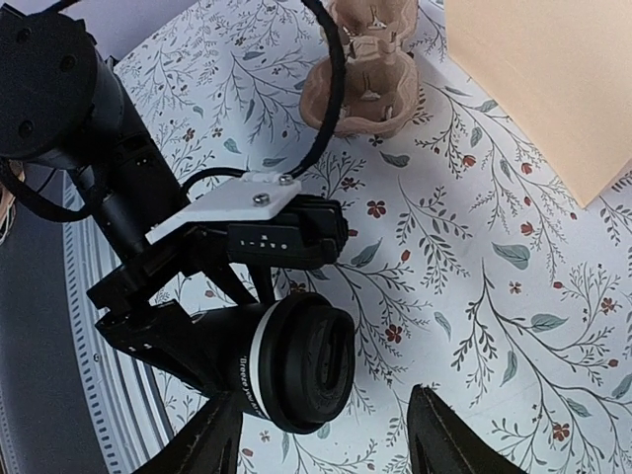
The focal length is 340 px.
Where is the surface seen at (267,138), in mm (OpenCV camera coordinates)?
(-53, -101, 344)

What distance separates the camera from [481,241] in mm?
247

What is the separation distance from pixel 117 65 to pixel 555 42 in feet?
2.347

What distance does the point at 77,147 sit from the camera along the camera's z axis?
11.2cm

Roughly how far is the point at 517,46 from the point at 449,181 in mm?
127

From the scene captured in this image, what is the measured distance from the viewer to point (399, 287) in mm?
258

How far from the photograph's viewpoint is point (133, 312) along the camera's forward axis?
0.151 m

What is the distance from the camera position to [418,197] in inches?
10.80

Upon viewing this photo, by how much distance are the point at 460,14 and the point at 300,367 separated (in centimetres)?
30.4

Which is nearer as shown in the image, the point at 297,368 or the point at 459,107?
the point at 297,368

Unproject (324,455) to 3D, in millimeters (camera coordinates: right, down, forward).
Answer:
(6, 179, 233)

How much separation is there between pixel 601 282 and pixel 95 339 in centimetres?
53.2

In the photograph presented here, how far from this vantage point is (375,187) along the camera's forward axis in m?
0.289

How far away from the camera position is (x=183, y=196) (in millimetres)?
184

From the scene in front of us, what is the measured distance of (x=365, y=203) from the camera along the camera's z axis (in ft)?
0.943

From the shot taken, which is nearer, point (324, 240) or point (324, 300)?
point (324, 240)

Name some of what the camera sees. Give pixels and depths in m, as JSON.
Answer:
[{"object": "carrier", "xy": [365, 79], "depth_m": 0.304}, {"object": "takeout coffee", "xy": [296, 365], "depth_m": 0.162}, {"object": "bag", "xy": [552, 79], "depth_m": 0.181}]

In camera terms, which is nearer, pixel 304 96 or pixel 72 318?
pixel 304 96
